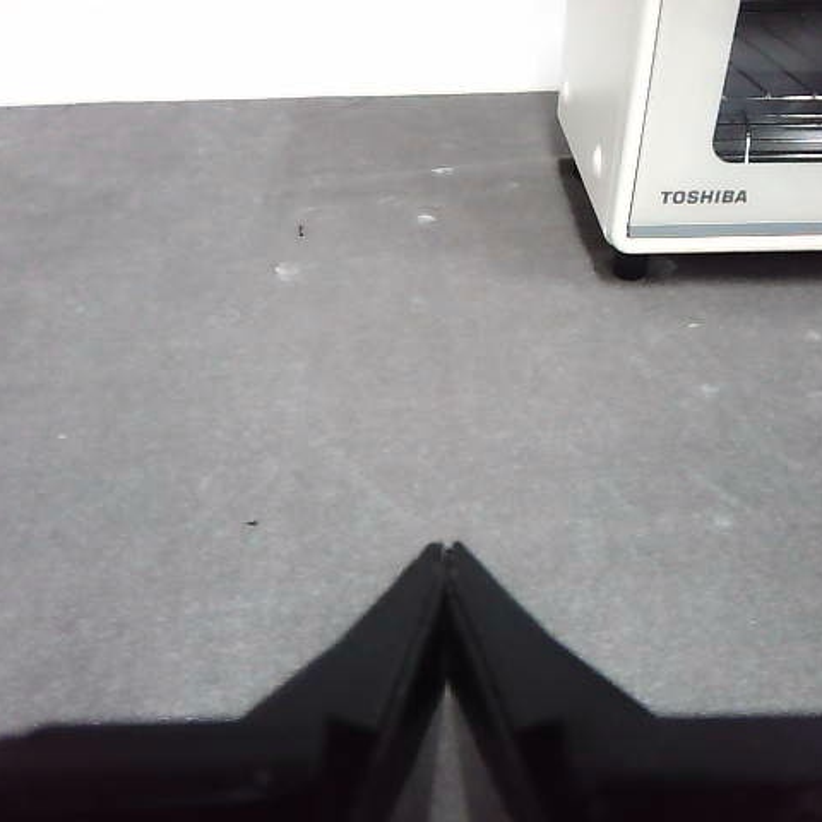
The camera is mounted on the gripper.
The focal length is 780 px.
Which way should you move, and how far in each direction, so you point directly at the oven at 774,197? Right 15.5 cm; up 3.7 cm
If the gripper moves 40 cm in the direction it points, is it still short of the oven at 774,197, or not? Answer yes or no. No
